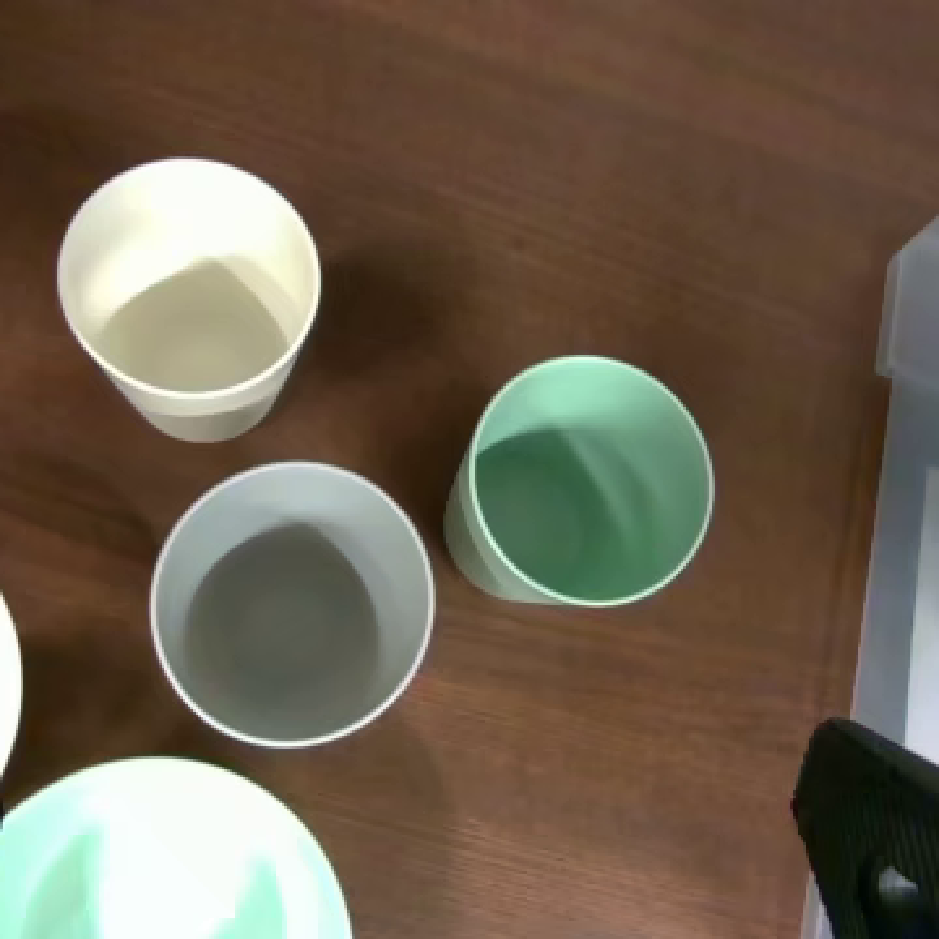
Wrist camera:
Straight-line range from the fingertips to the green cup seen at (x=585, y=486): 9.6 inches.
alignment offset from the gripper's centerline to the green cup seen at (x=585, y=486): 2.8 inches to the right, then 3.0 inches down.
